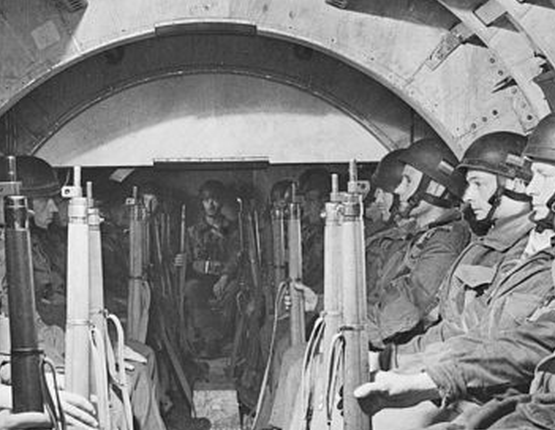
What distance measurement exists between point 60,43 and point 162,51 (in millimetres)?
1079

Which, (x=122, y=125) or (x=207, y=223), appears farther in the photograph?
(x=207, y=223)

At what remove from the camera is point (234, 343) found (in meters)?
8.42

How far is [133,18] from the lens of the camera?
20.4 feet

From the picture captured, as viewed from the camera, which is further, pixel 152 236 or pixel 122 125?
pixel 152 236

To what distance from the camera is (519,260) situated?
189 inches

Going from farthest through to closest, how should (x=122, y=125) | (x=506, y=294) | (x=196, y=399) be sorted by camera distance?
1. (x=196, y=399)
2. (x=122, y=125)
3. (x=506, y=294)

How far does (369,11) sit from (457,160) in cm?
112

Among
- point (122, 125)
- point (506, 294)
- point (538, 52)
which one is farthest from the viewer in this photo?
point (122, 125)

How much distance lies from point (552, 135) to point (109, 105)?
3.28m

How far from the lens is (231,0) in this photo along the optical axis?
628 centimetres

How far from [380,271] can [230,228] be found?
5.47ft

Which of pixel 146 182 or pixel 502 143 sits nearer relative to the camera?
pixel 502 143

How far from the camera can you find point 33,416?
2765mm

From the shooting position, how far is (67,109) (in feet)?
22.5

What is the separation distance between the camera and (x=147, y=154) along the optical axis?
21.8ft

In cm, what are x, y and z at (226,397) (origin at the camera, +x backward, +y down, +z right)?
(-809, 157, -43)

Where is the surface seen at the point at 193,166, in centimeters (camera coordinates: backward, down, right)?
(-690, -35, -61)

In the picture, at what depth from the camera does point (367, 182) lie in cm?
742

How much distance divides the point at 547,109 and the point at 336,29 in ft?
4.74

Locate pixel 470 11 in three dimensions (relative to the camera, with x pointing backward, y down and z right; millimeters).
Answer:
(-5901, -1197, 1136)

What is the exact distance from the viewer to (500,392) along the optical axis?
154 inches

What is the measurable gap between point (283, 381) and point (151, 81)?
232cm
